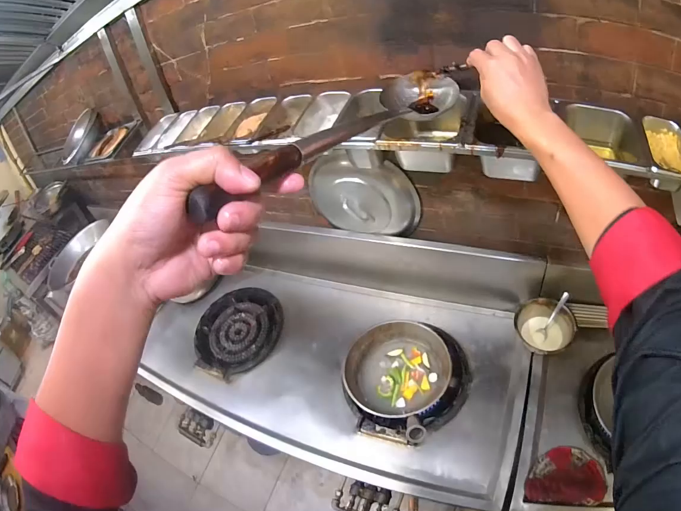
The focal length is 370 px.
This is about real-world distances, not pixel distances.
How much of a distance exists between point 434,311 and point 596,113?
738 mm

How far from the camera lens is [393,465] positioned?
0.779 metres

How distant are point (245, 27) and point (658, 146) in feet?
3.176

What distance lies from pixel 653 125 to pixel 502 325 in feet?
2.269

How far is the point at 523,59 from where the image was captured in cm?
35.7

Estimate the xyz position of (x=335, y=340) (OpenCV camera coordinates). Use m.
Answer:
(-0.019, 0.254, 1.083)

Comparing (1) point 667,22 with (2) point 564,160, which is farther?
(1) point 667,22

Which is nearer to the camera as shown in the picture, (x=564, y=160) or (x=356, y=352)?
(x=564, y=160)

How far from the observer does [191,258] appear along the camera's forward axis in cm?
23.7

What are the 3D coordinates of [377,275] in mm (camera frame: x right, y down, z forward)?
(117, 62, 1166)

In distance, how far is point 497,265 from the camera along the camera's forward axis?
93.5cm

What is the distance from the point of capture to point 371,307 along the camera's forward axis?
1.158 metres

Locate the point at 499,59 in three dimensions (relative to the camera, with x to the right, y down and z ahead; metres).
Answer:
(0.184, -0.241, 0.369)

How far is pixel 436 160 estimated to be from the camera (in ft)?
2.137

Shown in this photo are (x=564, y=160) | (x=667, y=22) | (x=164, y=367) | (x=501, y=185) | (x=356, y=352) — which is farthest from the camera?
(x=164, y=367)

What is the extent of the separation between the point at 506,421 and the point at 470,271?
42.7 centimetres

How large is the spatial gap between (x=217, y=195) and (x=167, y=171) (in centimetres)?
3.6

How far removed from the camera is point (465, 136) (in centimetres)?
57.5

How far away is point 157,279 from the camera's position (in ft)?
0.702

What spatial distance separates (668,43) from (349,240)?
1008 millimetres

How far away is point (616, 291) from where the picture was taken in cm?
26.7

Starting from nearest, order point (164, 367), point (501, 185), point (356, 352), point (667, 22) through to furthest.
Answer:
point (667, 22) → point (501, 185) → point (356, 352) → point (164, 367)

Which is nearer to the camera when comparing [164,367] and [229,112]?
[229,112]
